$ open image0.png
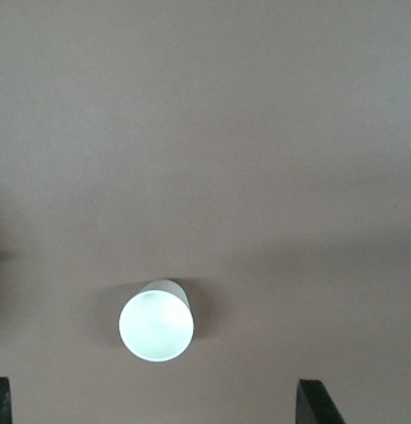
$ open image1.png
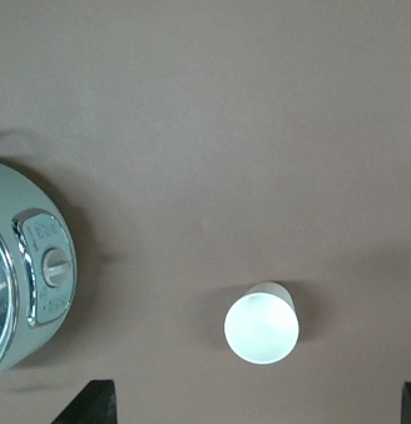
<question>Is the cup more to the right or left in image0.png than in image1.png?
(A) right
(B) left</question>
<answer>(B) left</answer>
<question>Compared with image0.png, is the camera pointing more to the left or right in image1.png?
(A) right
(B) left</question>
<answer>(B) left</answer>
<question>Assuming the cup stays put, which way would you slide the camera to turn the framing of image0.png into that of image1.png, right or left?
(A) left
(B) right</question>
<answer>(A) left</answer>
